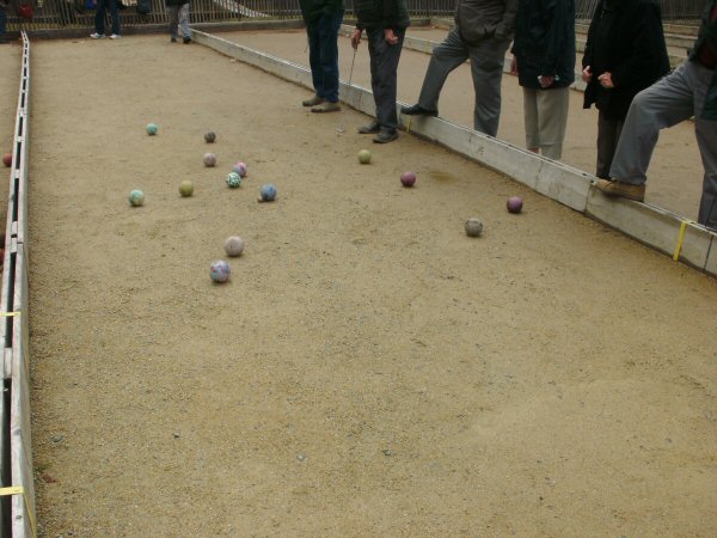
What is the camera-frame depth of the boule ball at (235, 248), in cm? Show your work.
Edge pixels: (234, 235), (234, 257)
Actual size across the line of sight ~ 14.6 cm
Size in the image = 257 - 235 = 22 px
Focal length ~ 740 px
Depth = focal length * actual size / size in the image = 740 * 14.6 / 22 = 491.1 cm
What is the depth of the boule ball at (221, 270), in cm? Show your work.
Edge pixels: (220, 259), (220, 284)
Actual size across the line of sight ~ 14.8 cm
Size in the image = 284 - 259 = 25 px
Depth = focal length * actual size / size in the image = 740 * 14.8 / 25 = 438.1 cm
